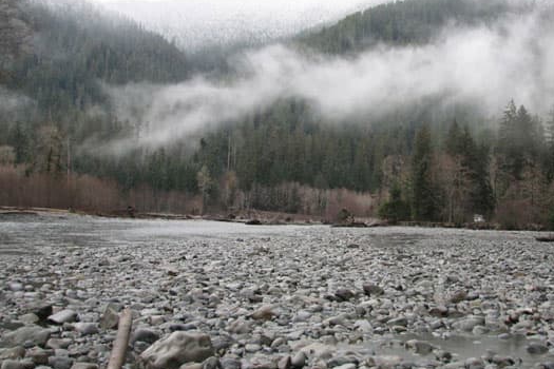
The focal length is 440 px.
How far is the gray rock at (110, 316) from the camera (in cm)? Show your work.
Edges: (109, 303), (109, 329)
True span ≈ 27.6 cm
Apparent span = 329 - 303 = 26 px
Depth = focal length · true span / apparent span = 440 · 27.6 / 26 = 467.1 cm
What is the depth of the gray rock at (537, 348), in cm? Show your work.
Edges: (525, 348), (548, 348)
True span ≈ 21.4 cm
Apparent span = 548 - 525 = 23 px
Depth = focal length · true span / apparent span = 440 · 21.4 / 23 = 409.4 cm
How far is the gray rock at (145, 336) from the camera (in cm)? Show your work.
Edges: (131, 334), (159, 336)
True span ≈ 27.8 cm
Apparent span = √((159 - 131)² + (336 - 334)²) = 28 px
Depth = focal length · true span / apparent span = 440 · 27.8 / 28 = 436.9 cm
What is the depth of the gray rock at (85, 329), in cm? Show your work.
Edges: (74, 329), (98, 328)
True span ≈ 24.7 cm
Apparent span = √((98 - 74)² + (329 - 328)²) = 24 px
Depth = focal length · true span / apparent span = 440 · 24.7 / 24 = 452.8 cm
